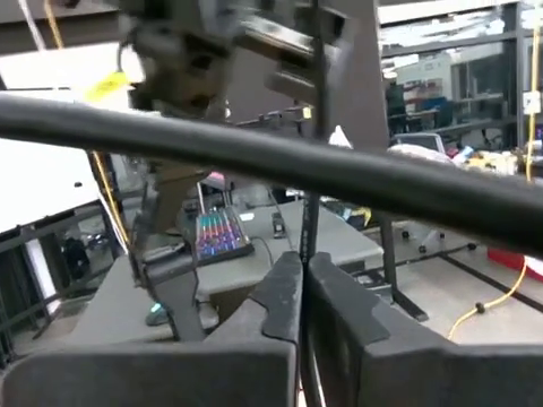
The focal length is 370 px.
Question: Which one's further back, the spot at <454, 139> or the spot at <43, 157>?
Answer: The spot at <454, 139>

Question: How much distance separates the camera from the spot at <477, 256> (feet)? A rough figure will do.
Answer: 10 feet

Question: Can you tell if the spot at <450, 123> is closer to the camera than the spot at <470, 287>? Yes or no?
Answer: No

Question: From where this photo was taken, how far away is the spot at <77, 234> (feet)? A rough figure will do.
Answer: 11 feet

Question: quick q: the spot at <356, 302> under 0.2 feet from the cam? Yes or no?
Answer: No

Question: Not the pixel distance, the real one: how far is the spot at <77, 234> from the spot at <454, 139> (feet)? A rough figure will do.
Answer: 12 feet

